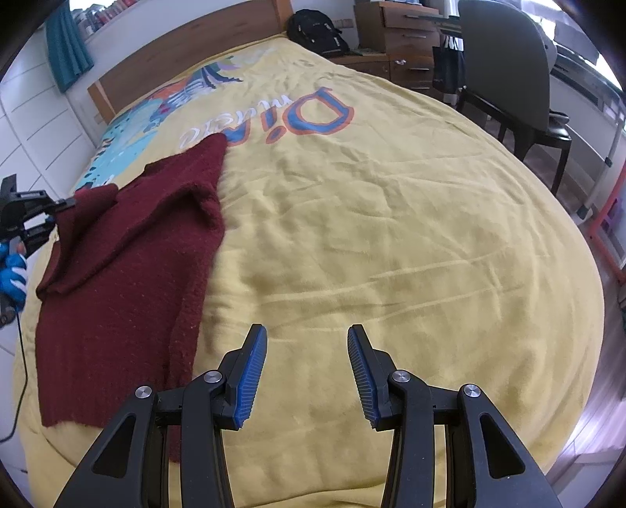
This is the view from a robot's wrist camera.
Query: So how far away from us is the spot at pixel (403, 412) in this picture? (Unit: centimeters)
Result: 5.9 cm
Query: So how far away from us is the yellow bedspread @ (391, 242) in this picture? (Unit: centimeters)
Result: 19.3 cm
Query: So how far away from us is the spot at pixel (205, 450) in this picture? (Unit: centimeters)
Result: 4.4 cm
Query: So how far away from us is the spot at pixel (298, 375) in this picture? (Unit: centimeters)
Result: 15.8 cm
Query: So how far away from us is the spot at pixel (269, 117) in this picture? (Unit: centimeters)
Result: 37.2 cm
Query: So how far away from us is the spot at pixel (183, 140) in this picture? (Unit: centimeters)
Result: 42.4 cm
